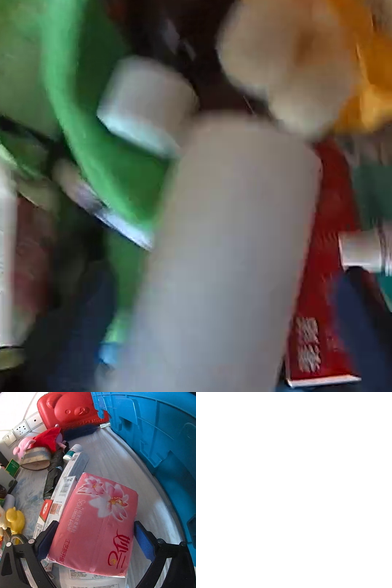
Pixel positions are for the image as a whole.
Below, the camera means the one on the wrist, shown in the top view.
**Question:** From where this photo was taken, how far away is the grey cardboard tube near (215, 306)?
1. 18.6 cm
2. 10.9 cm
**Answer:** 2

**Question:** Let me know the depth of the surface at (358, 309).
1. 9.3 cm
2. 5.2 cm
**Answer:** 1

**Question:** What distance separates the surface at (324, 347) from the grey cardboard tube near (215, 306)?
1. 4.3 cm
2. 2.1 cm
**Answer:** 1

